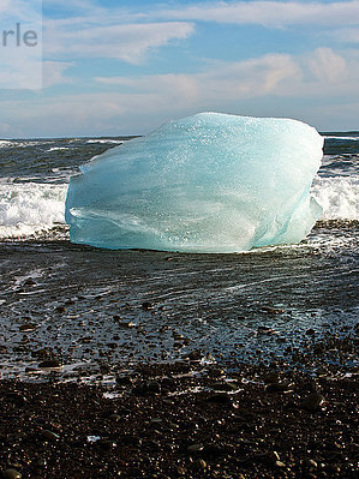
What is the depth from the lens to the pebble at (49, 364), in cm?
418.8
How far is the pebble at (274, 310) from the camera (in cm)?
548.0
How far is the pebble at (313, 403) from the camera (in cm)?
351.2
